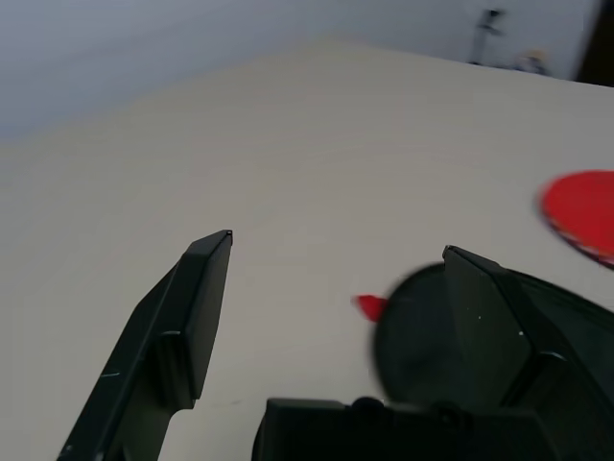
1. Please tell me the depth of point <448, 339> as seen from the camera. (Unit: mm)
287 mm
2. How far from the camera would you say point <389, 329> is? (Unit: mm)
304 mm
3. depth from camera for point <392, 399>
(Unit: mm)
260 mm
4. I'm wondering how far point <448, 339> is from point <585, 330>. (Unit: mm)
105 mm
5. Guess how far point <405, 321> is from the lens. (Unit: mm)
307 mm
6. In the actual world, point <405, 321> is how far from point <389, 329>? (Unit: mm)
15 mm
